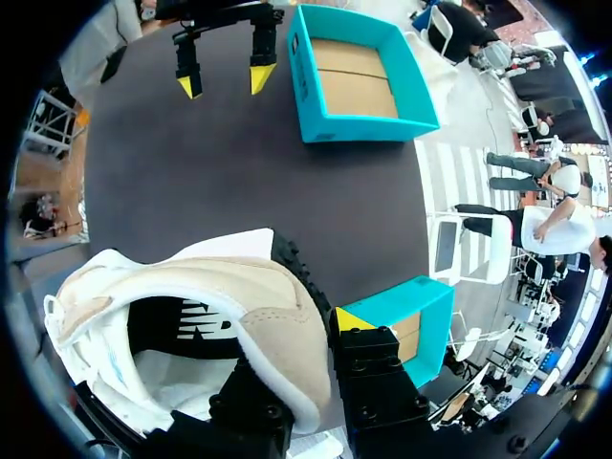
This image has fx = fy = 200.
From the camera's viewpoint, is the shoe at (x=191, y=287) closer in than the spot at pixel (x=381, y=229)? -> Yes
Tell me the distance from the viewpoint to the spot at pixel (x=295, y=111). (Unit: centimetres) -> About 40.1 centimetres
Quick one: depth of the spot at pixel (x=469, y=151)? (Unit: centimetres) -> About 167.9 centimetres
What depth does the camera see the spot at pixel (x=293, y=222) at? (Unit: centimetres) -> About 43.4 centimetres
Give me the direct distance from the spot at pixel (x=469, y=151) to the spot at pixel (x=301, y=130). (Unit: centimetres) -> About 226.6 centimetres
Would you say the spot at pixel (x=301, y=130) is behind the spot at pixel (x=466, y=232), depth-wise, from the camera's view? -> No
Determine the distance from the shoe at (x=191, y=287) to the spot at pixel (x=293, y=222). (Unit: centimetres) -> About 37.1 centimetres
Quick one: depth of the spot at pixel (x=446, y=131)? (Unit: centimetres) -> About 153.6 centimetres
